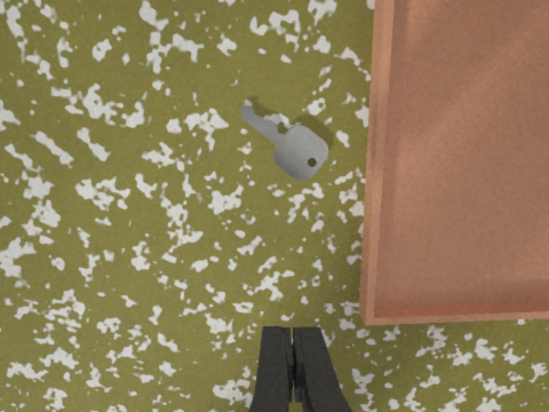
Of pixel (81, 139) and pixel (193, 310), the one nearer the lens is pixel (81, 139).
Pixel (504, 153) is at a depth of 162 mm.
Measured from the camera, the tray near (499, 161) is 162 mm away.
